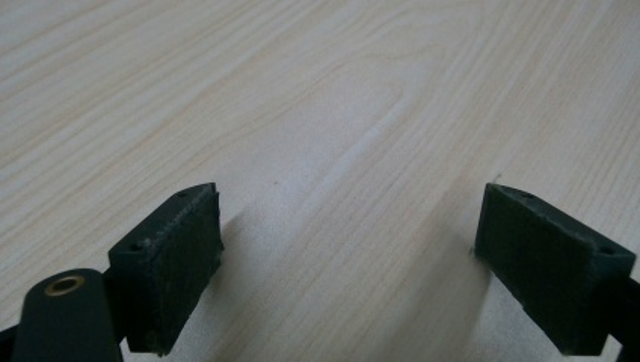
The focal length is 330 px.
Q1. How far into the scene is point (438, 177), counting from the camera?
a: 21.8 centimeters
b: 11.2 centimeters
A1. b

Q2. Camera-to-point (326, 293) range?
a: 9.6 centimeters
b: 15.5 centimeters
c: 6.0 centimeters
A2. a

Q3. Depth to point (563, 240), please.
a: 6.4 centimeters
b: 28.3 centimeters
c: 13.4 centimeters
d: 59.5 centimeters
A3. a

Q4. Which is further off, point (138, 294) or point (166, 141)?
a: point (166, 141)
b: point (138, 294)
A4. a

Q5. Not the pixel distance, the real one: how far is point (563, 240) from point (166, 141)?
a: 8.2 centimeters
b: 5.5 centimeters
c: 12.1 centimeters
A5. c

